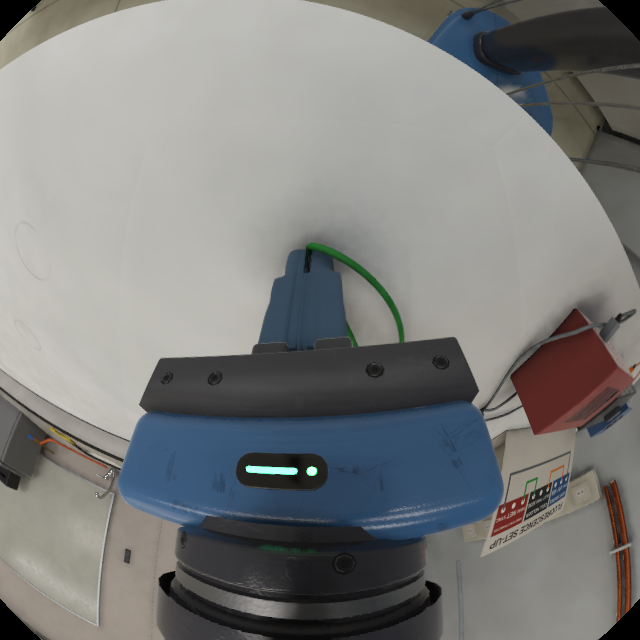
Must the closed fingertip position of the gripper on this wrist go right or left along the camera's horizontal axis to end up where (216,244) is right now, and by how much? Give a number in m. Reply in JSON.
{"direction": "left", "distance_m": 0.061}

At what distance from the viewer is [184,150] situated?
0.105m

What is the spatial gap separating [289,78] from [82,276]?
0.224 meters

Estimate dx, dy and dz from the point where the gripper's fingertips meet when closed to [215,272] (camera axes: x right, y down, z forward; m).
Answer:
(-0.066, -0.001, 0.011)

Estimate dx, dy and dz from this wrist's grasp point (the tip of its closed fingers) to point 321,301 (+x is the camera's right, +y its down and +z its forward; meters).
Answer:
(0.005, 0.023, -0.050)

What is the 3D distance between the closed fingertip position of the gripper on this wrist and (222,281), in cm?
6.5

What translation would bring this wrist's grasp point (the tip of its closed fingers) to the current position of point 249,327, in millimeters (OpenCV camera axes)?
(-51, 37, 45)

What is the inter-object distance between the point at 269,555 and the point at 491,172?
0.604 ft

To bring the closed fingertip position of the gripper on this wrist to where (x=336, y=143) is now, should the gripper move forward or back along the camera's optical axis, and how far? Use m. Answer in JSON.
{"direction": "back", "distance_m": 0.043}

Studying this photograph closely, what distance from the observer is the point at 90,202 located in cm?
11.5

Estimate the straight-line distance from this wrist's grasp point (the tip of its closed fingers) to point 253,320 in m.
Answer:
0.069

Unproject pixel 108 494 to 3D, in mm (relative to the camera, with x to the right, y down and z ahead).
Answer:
(-1490, 1229, 1052)

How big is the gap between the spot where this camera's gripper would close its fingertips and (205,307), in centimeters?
9.1

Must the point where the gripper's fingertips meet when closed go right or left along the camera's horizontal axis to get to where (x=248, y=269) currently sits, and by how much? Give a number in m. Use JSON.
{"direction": "left", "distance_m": 0.042}

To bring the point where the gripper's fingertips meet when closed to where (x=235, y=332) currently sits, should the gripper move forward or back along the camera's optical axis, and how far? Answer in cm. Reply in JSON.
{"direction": "forward", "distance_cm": 4.9}

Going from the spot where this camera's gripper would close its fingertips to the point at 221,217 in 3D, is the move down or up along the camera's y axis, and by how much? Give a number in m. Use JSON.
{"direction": "up", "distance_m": 0.030}

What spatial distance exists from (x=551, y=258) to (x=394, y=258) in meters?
0.141

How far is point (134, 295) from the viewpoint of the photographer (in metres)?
0.172

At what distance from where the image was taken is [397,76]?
0.263 ft

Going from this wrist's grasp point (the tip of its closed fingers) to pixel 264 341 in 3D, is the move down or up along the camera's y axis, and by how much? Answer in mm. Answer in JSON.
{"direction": "down", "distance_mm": 38}
